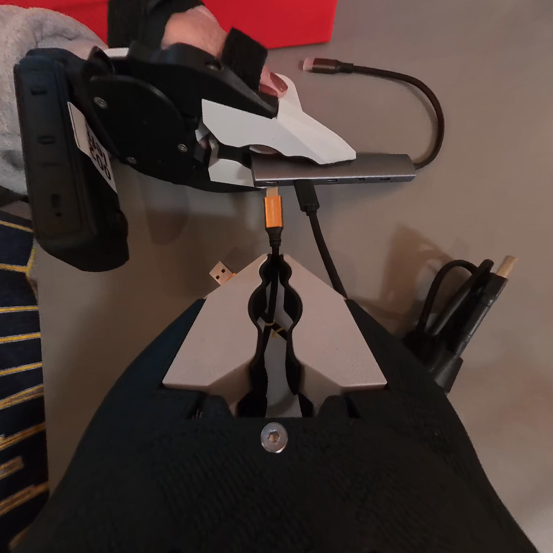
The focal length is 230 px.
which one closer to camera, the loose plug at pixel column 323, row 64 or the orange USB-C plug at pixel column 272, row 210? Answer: orange USB-C plug
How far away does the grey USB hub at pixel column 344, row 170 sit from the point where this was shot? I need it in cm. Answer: 16.1
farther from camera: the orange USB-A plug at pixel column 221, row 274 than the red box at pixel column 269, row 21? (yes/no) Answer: no
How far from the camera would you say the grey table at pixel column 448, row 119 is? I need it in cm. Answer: 19.1
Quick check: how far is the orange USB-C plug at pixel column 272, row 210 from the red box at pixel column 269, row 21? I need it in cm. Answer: 19.2
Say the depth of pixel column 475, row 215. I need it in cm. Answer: 17.1
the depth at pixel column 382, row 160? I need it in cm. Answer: 17.0
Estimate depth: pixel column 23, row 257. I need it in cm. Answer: 20.1
